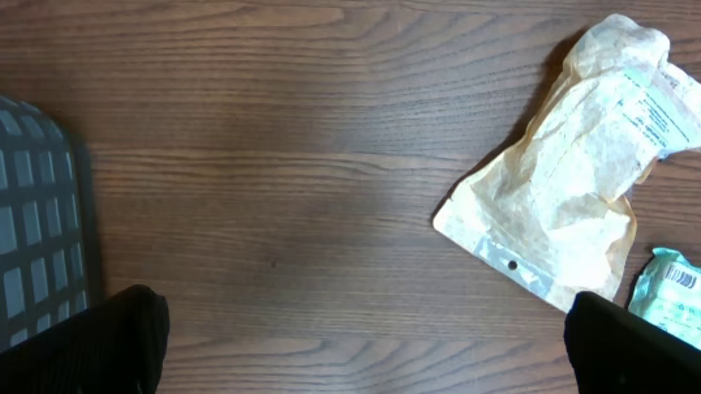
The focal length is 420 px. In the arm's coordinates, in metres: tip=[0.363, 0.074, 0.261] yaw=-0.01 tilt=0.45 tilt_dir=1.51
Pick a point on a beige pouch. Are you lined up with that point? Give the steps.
Beige pouch: pixel (536, 213)
Spot straight below the gripper: (352, 197)
Error right in the image ~ 0.144 m
Error up in the image ~ -0.008 m
Image right, in the arm's axes = (cos(yaw), sin(yaw)) = (cos(-0.01), sin(-0.01)) = (1.000, -0.010)
Image up, in the arm's axes = (-sin(yaw), cos(yaw)) = (0.010, 1.000)
Move = error right * image right + error up * image up = 0.144 * (1.000, -0.010) + (-0.008) * (0.010, 1.000) = (0.144, -0.009) m
Target = tip + move = (0.363, 0.074) + (0.144, -0.009) = (0.507, 0.065) m
Length of the move = sqrt(0.144**2 + (-0.009)**2) = 0.144 m
Lined up (within 0.02 m)? 0.144 >= 0.02, so no
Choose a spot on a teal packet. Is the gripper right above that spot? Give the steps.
Teal packet: pixel (689, 302)
Spot straight below the gripper: (352, 197)
Error right in the image ~ 0.282 m
Error up in the image ~ -0.081 m
Image right, in the arm's axes = (cos(yaw), sin(yaw)) = (cos(-0.01), sin(-0.01)) = (1.000, -0.010)
Image up, in the arm's axes = (-sin(yaw), cos(yaw)) = (0.010, 1.000)
Move = error right * image right + error up * image up = 0.282 * (1.000, -0.010) + (-0.081) * (0.010, 1.000) = (0.281, -0.084) m
Target = tip + move = (0.363, 0.074) + (0.281, -0.084) = (0.644, -0.010) m
Length of the move = sqrt(0.281**2 + (-0.084)**2) = 0.293 m
Lined up (within 0.02 m)? 0.293 >= 0.02, so no
